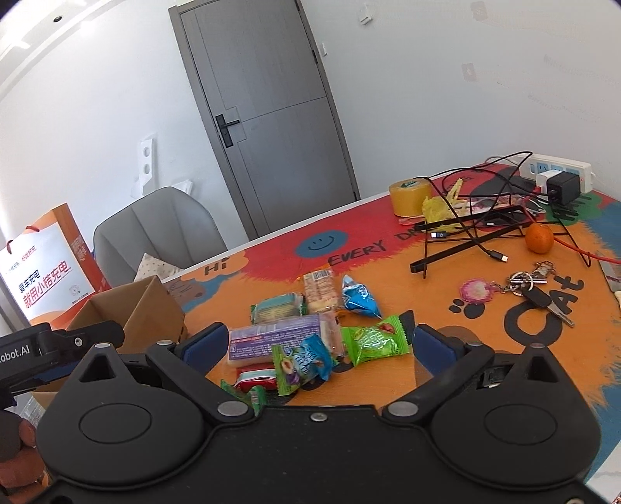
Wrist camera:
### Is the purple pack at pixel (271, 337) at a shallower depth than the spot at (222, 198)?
Yes.

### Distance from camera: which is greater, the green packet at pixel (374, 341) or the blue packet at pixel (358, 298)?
That's the blue packet.

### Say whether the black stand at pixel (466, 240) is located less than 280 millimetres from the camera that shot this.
No.

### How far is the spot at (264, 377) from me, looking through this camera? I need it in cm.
That's 25 centimetres.

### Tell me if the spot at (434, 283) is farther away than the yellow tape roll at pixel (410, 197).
No.

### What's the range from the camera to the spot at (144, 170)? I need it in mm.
The camera is 1604 millimetres from the spot at (144, 170).

